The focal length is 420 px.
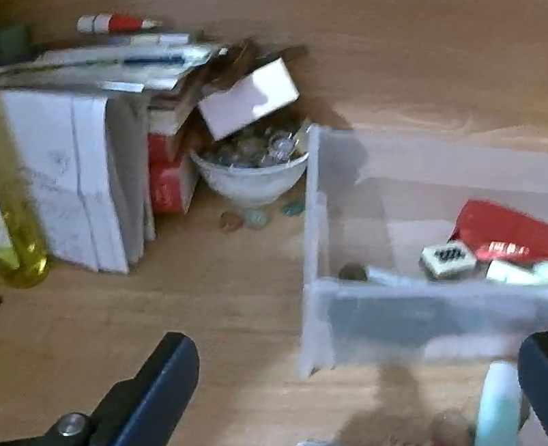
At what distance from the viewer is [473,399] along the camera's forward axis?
21.1 cm

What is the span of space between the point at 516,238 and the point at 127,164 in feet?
0.943

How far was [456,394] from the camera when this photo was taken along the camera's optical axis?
0.215 m

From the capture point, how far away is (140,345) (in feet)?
0.819

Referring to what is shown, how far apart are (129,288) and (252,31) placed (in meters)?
0.236

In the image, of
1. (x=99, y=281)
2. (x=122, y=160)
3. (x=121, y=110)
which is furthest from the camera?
(x=99, y=281)

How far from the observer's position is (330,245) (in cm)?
32.0

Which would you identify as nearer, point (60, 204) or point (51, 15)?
point (60, 204)

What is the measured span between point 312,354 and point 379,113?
257mm

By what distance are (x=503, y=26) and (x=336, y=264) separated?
0.907 feet

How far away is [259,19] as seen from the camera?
1.115ft

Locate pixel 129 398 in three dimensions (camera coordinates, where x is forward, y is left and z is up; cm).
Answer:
(8.3, 3.3, -3.8)

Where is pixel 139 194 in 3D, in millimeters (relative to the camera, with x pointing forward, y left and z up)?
(301, 101, 20)

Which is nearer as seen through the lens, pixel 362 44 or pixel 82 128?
pixel 82 128

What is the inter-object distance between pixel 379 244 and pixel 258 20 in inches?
8.66

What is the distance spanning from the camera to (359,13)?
332 mm

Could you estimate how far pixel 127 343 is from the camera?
0.250m

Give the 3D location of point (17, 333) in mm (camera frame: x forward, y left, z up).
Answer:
(250, 185, -75)

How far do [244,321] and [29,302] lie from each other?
0.546 feet

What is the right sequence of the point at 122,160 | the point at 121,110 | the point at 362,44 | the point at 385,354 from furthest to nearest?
1. the point at 362,44
2. the point at 122,160
3. the point at 121,110
4. the point at 385,354

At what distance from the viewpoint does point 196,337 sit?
0.836 ft

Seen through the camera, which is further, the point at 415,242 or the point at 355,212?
the point at 355,212

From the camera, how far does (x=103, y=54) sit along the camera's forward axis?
10.51 inches
